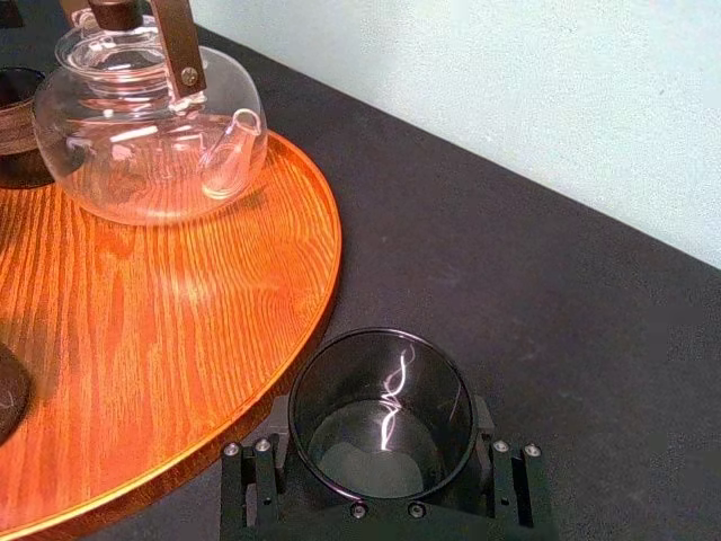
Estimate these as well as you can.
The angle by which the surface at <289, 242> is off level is 0°.
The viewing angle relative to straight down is 44°.
